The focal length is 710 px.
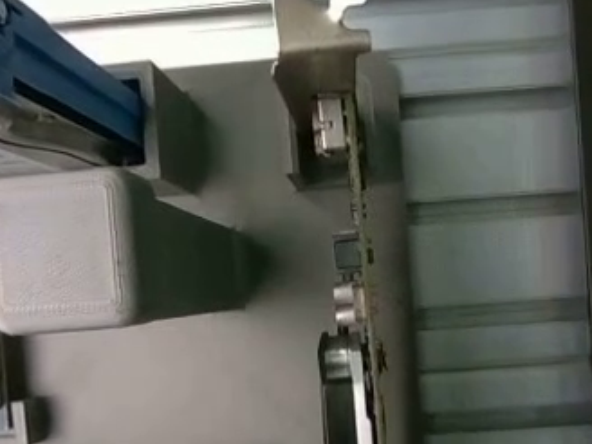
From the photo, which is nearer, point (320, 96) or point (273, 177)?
point (320, 96)

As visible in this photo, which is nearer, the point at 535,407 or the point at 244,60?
the point at 535,407

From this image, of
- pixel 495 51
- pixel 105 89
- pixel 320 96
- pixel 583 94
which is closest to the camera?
pixel 320 96

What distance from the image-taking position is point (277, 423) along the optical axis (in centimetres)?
26.2

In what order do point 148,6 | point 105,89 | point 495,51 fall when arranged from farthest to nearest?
point 148,6
point 495,51
point 105,89

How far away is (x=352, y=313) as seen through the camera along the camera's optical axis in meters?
0.191

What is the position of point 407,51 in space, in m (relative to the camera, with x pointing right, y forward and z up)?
(0.042, 0.271, 0.063)

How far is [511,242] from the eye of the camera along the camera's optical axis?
260 millimetres

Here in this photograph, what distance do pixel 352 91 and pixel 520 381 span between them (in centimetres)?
13.5

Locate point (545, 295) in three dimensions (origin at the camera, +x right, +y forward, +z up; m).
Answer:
(0.093, 0.256, -0.027)

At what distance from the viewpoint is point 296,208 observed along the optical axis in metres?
0.269

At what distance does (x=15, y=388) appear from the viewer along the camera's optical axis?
0.879 ft

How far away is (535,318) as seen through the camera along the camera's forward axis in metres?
0.256

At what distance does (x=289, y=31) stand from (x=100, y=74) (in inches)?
3.04

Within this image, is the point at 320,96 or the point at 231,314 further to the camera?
the point at 231,314

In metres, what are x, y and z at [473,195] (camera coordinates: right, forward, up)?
(0.066, 0.263, 0.010)

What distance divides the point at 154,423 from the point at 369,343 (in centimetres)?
11.7

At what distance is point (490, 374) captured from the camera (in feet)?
0.844

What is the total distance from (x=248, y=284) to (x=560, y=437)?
130 mm

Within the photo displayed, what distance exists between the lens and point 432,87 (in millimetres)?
269

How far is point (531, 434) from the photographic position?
253 millimetres

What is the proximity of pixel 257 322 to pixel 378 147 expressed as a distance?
0.079 metres

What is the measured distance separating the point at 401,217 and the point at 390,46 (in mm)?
65
